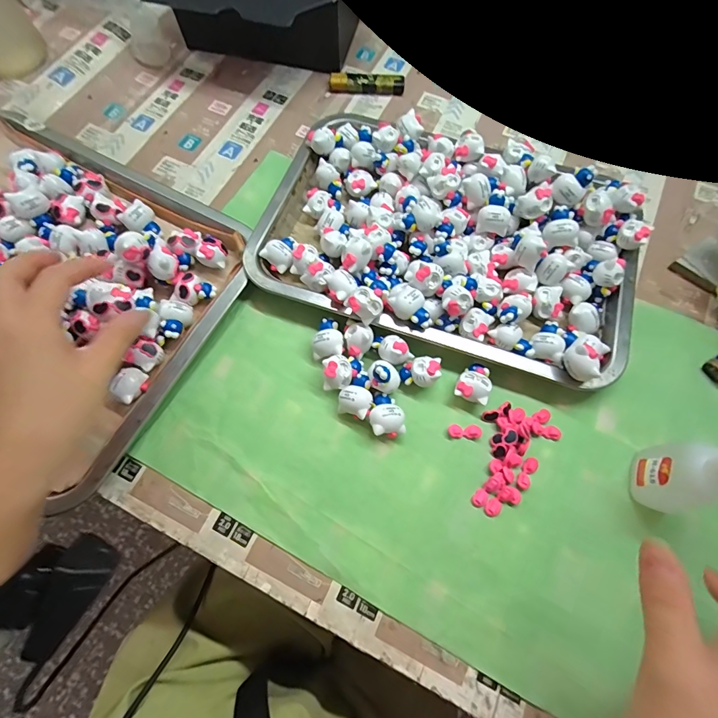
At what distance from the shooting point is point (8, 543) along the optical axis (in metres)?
0.205

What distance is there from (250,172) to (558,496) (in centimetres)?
39.2

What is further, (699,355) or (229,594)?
(229,594)

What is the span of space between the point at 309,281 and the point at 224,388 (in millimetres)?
108

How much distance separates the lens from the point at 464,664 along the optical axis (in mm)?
239

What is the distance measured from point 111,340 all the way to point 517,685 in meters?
0.323

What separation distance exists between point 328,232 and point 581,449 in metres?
0.257

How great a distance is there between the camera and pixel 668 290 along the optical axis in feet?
1.112

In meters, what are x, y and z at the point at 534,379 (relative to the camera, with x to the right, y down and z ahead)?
(0.140, 0.016, 0.310)

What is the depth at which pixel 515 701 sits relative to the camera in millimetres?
233

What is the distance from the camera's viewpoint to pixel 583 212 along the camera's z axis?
0.320m

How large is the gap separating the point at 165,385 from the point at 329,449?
0.426ft

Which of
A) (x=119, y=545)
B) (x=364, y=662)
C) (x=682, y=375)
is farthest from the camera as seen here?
(x=119, y=545)

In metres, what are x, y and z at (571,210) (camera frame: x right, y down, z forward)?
(0.173, -0.121, 0.318)

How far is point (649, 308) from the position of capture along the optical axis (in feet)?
1.078

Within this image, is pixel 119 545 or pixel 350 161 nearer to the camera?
pixel 350 161

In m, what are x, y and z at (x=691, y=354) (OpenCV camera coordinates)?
(0.266, -0.003, 0.312)

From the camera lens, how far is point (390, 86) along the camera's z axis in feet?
1.371

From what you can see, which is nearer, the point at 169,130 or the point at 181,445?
the point at 181,445

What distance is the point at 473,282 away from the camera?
0.962 feet

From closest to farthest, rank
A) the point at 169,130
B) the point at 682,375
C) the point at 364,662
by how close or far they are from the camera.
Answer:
the point at 682,375 → the point at 364,662 → the point at 169,130

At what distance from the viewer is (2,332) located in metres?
0.215

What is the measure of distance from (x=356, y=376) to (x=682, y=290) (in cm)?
29.5
